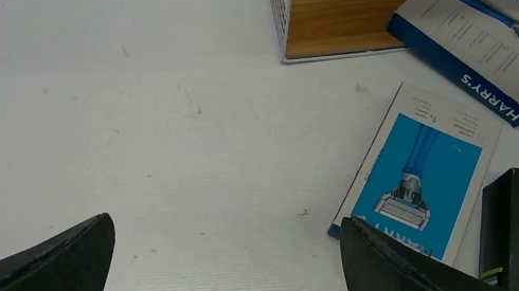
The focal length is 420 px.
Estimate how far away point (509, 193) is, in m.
0.378
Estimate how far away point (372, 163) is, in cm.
41.5
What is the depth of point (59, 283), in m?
0.106
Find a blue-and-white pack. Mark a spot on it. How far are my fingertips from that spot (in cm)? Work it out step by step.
Where the fingertips would meet: at (228, 223), depth ~ 14.9 cm
Blue-and-white pack: at (493, 48), depth ~ 46.0 cm
Forward = object depth - fingertip depth = 46.0 - 14.9 = 31.1 cm
Right of the fingertips ~ 28.5 cm
Down from the fingertips ~ -15.9 cm
Distance = sqrt(forward**2 + right**2 + down**2) = sqrt(31.1**2 + 28.5**2 + (-15.9)**2) = 45.1 cm
